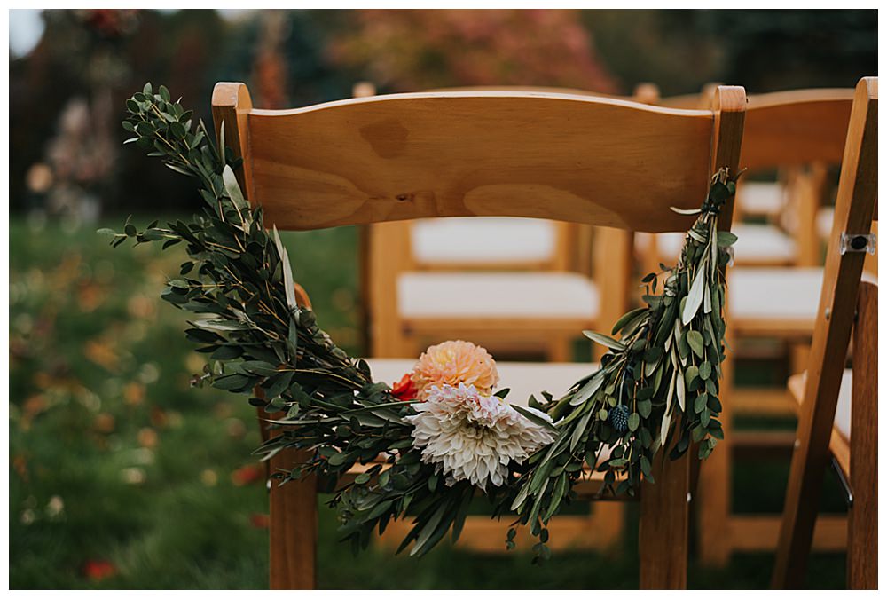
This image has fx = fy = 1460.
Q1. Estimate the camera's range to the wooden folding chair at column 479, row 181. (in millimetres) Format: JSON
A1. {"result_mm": 1207}

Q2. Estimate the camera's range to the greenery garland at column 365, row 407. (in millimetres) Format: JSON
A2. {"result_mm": 1190}

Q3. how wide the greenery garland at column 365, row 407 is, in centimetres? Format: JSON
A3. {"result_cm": 52}

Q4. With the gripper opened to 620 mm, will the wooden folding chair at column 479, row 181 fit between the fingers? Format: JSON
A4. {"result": true}

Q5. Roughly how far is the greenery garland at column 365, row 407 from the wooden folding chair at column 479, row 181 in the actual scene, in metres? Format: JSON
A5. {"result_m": 0.21}

